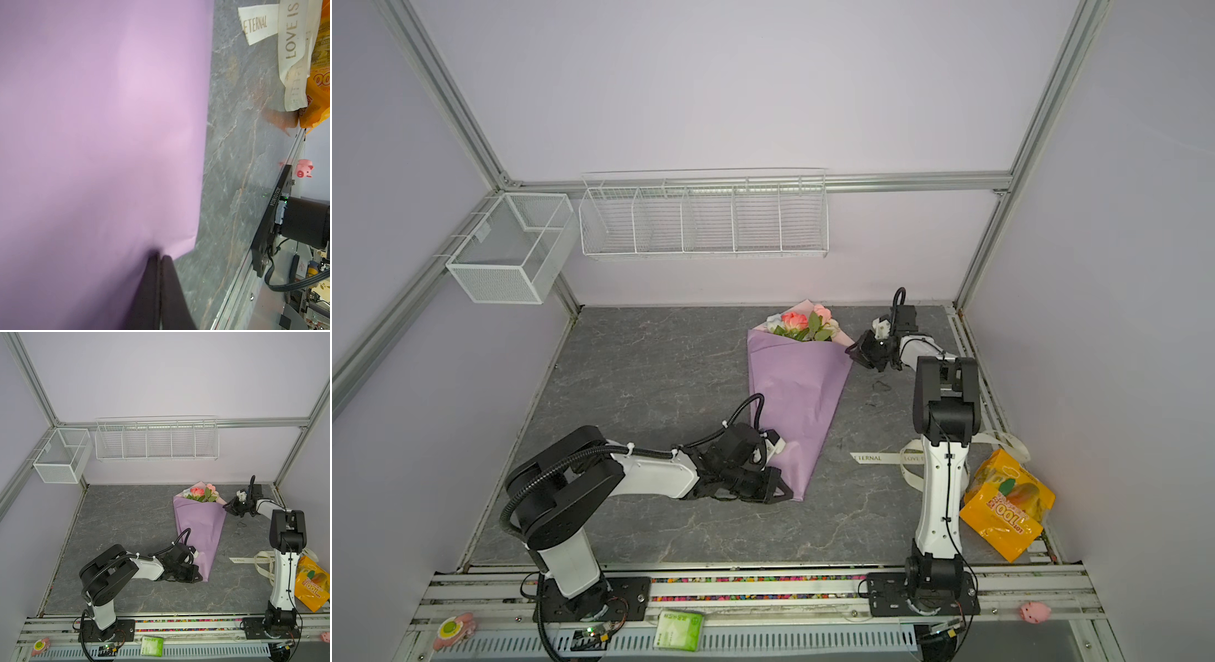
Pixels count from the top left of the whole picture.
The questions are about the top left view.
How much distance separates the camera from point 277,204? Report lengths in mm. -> 293 mm
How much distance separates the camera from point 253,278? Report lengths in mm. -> 269 mm
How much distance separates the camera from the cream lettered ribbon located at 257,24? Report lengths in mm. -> 162 mm
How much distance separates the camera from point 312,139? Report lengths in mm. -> 513 mm
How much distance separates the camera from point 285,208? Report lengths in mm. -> 293 mm
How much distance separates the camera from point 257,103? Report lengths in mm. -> 190 mm
